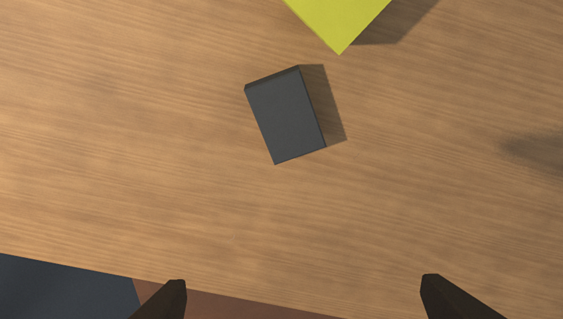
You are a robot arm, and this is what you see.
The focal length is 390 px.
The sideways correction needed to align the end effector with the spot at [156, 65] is 0.098 m left.
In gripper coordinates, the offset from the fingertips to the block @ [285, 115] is 0.001 m left, 0.012 m up and 0.174 m forward.
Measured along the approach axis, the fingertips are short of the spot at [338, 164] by 0.197 m.
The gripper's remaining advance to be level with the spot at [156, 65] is 0.196 m.
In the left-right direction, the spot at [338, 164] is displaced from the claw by 0.046 m right.
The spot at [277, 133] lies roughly 0.174 m from the fingertips.
